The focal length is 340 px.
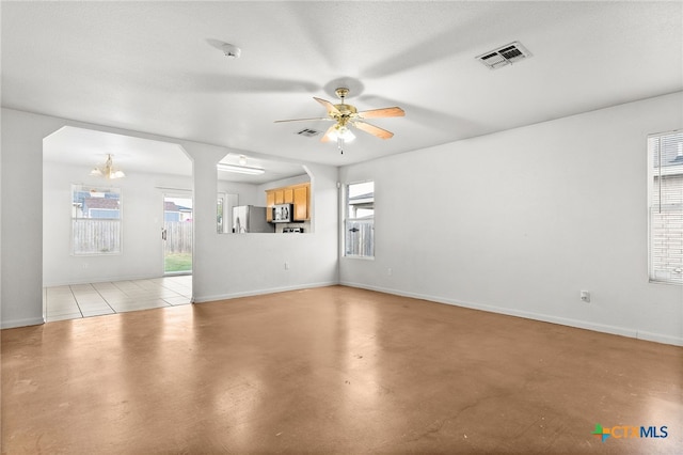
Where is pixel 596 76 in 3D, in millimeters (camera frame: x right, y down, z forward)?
(2394, -1421, 3178)

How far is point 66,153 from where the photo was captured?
6.38 meters

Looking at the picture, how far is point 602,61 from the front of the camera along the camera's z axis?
2910 millimetres

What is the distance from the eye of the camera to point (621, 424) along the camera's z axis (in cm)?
202

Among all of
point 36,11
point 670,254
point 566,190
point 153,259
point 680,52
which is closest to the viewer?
point 36,11

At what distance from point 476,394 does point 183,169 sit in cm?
772

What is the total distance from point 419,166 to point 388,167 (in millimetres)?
695

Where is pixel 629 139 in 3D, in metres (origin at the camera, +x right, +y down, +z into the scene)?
(3.20, -0.98, 3.75)

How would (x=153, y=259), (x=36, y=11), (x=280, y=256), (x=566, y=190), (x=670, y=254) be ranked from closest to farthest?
(x=36, y=11) < (x=670, y=254) < (x=566, y=190) < (x=280, y=256) < (x=153, y=259)

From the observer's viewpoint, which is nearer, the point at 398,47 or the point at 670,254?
the point at 398,47

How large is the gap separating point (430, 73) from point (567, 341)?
3073mm

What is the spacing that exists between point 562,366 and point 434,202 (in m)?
3.24

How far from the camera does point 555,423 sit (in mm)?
2023

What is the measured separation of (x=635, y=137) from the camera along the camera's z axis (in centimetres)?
372

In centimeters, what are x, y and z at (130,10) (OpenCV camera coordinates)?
(-141, -145, 225)

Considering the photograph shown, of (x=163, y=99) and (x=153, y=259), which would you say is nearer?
(x=163, y=99)

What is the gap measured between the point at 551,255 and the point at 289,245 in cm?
440

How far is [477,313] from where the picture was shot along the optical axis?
482 centimetres

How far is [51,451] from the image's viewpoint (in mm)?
1757

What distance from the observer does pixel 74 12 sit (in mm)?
2277

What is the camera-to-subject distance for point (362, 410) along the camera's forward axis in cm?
216

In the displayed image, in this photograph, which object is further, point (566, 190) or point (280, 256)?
point (280, 256)

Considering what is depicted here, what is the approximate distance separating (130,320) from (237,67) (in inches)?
135
